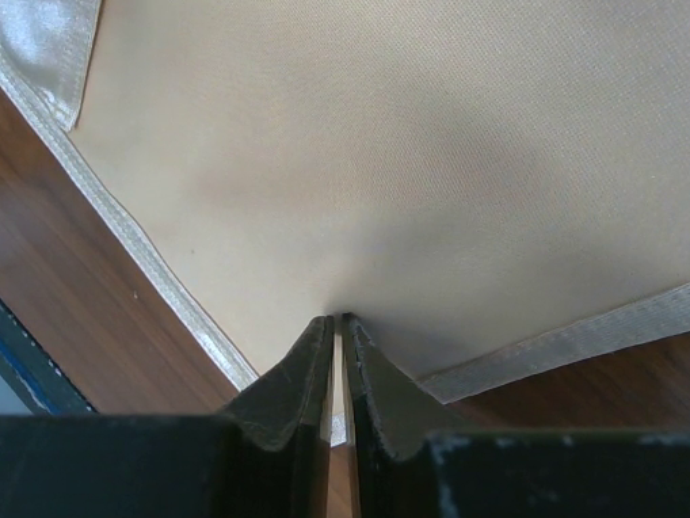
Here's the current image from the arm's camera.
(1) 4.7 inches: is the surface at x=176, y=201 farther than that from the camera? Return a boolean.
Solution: true
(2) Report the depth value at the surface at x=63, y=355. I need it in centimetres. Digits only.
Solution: 32.2
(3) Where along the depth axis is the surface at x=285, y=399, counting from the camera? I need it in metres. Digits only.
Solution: 0.087
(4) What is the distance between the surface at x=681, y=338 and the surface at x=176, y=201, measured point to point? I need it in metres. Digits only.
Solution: 0.141
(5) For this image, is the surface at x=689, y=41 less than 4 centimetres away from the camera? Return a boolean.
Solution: false
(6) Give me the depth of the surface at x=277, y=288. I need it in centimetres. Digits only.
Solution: 16.1
